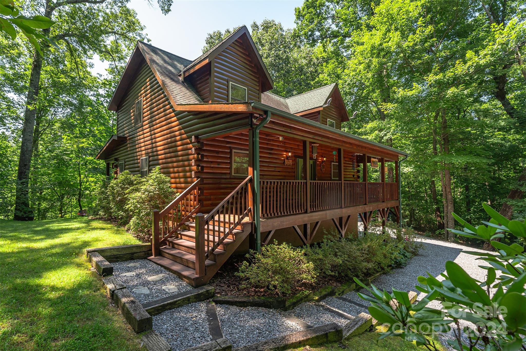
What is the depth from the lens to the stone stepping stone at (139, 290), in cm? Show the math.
Opposite edges: (132, 289), (149, 291)
Physical size parallel to the image plane ≈ 35.8 cm
Size in the image = √((149 - 132)² + (291 - 289)²) = 17 px
Focal length ≈ 230 px
Depth = focal length · physical size / size in the image = 230 · 35.8 / 17 = 484.4 cm
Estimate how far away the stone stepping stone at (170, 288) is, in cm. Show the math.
Opposite edges: (162, 288), (177, 288)
Physical size parallel to the image plane ≈ 32.7 cm
Size in the image = 177 - 162 = 15 px
Depth = focal length · physical size / size in the image = 230 · 32.7 / 15 = 501.4 cm
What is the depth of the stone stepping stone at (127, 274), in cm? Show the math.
Opposite edges: (120, 275), (135, 273)
Physical size parallel to the image plane ≈ 36.6 cm
Size in the image = √((135 - 120)² + (275 - 273)²) = 15 px
Depth = focal length · physical size / size in the image = 230 · 36.6 / 15 = 561.2 cm
